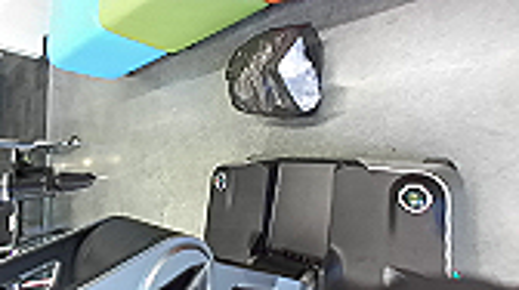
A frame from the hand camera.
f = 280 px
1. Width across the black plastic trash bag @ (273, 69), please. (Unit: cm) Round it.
32
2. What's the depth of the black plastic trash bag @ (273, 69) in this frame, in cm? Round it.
87
